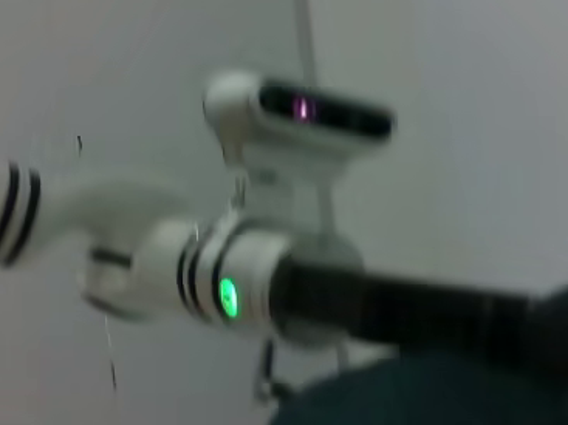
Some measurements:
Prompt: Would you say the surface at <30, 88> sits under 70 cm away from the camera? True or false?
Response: false

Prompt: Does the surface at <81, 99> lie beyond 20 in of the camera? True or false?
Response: true

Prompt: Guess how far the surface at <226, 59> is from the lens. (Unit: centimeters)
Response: ~146.3 cm

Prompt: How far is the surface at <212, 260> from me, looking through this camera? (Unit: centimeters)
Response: ~48.6 cm

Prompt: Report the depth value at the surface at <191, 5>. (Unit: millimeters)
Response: ~1448 mm

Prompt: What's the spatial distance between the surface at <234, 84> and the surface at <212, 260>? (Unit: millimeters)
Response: ~92 mm

